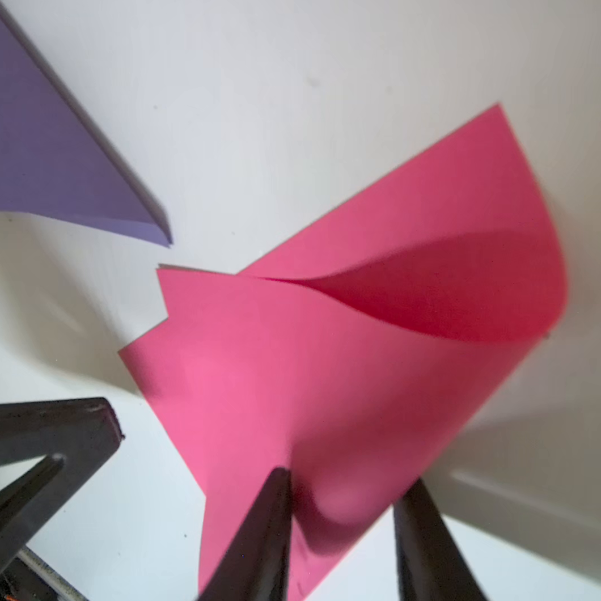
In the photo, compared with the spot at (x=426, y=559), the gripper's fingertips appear higher.
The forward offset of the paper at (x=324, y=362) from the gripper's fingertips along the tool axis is 0.6 cm.
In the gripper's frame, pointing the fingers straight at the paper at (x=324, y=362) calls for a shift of 0.3 cm to the left and 3.3 cm up.
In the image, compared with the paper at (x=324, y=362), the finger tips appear lower.
